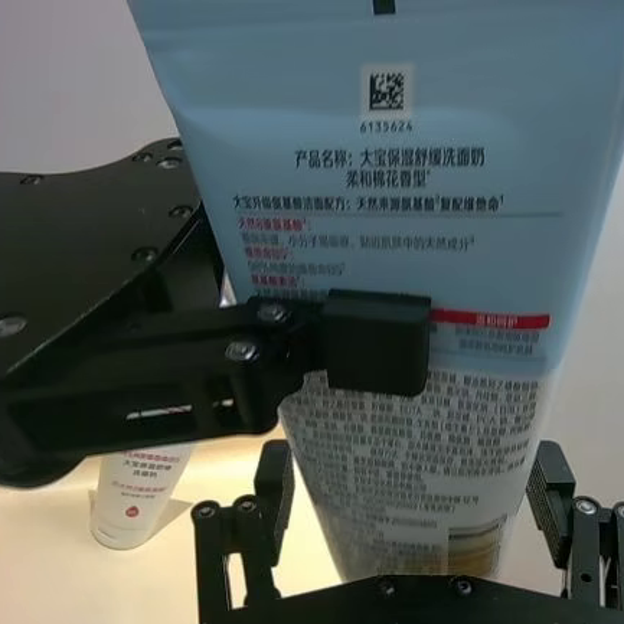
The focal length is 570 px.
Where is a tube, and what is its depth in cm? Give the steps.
Location: (139, 479)
Edge pixels: (100, 471), (166, 503)
Size in pixels = sqrt((166 - 100)^2 + (503 - 471)^2) = 73 px
Actual size: about 5.2 cm
Distance = focal length * actual size / size in pixels = 570 * 5.2 / 73 = 40.6 cm
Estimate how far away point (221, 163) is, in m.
0.068
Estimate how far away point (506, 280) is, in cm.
7.1
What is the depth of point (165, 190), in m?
0.100
